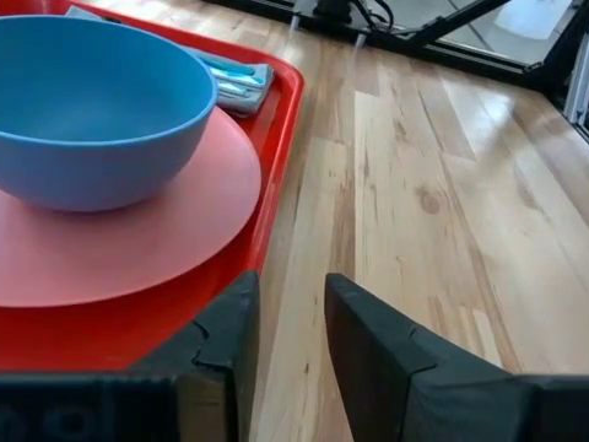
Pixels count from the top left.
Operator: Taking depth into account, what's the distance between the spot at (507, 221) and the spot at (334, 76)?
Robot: Around 275 millimetres, point to point.
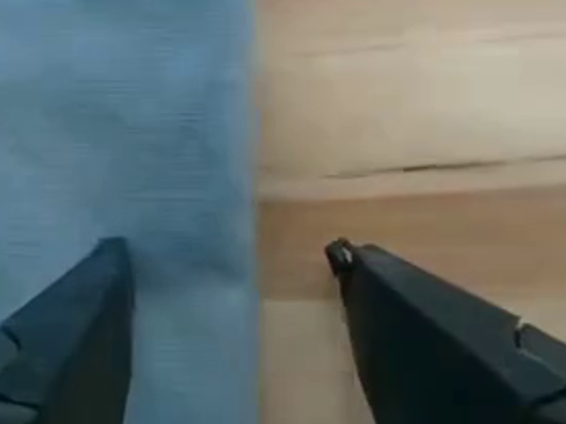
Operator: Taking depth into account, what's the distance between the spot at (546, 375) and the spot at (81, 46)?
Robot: Around 80 millimetres, point to point.
